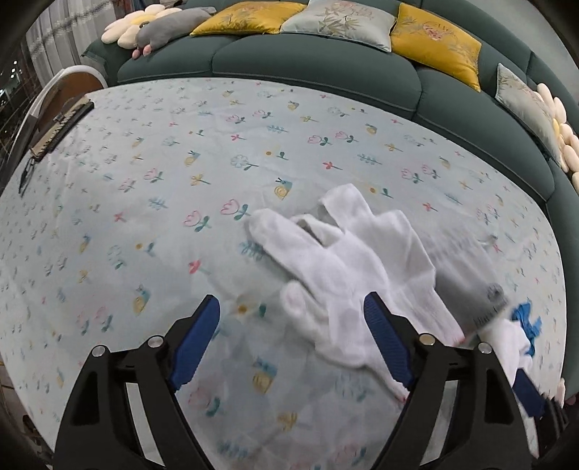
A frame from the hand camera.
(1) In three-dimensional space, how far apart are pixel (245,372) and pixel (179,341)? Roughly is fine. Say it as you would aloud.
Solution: fifty-six millimetres
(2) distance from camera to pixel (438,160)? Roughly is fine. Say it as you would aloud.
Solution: two hundred six millimetres
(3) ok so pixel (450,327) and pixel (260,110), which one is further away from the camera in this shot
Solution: pixel (260,110)
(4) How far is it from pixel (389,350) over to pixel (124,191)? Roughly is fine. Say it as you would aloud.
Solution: two hundred forty-one millimetres
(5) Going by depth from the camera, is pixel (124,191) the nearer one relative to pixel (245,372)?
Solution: nope
